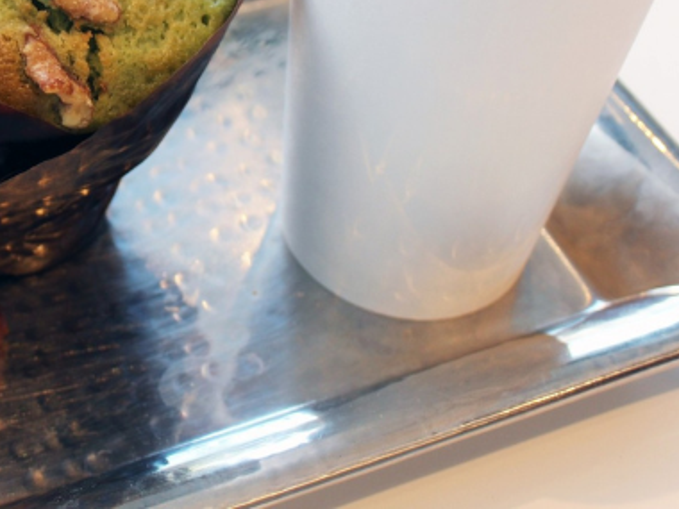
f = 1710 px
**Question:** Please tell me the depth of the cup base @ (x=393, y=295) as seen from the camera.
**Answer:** 36 centimeters

